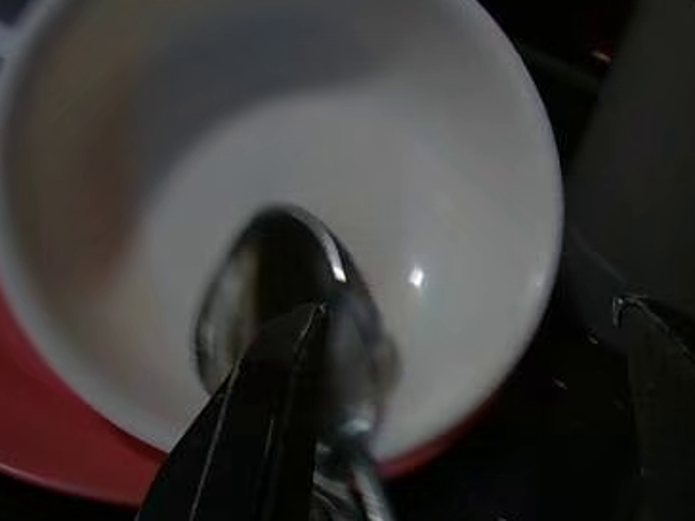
| the bowl @ [281, 126] camera distance (metres) | 0.232 |
| closest between the spot at [499, 48] and the spot at [4, 111] | spot at [4, 111] |
| the spot at [310, 73] z-depth (metres) | 0.229 |
| estimated 3D distance, the bowl @ [281, 126] to the spot at [453, 270] (metres) | 0.067 |
| the spot at [518, 199] depth estimate (metres) | 0.218 |
